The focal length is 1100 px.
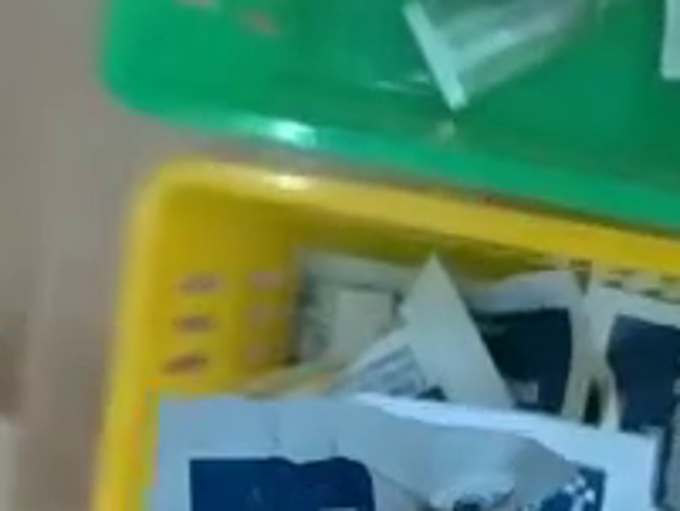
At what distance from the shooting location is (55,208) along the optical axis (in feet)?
0.777

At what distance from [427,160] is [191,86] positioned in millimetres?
43

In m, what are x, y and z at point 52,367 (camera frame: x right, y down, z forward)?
(-0.062, 0.024, 0.239)

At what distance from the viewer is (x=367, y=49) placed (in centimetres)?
21.8

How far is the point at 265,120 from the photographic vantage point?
6.65 inches

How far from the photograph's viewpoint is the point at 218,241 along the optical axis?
7.41 inches

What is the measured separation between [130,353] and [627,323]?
8.9cm

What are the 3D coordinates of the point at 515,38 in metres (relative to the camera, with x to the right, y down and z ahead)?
(0.033, -0.040, 0.208)

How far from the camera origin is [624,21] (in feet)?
0.682

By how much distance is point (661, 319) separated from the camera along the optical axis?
19.7 cm

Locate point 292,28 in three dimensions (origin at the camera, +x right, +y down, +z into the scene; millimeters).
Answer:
(-9, -43, 218)

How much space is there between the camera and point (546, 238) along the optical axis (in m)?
0.156

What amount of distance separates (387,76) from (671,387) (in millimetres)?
80

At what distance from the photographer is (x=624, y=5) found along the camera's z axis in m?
0.207

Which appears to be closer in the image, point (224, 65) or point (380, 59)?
point (224, 65)

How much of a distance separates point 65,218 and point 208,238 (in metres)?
0.063

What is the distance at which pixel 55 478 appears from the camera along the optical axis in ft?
0.788

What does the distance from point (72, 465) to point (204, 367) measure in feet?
0.218

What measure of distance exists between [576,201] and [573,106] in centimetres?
5.6
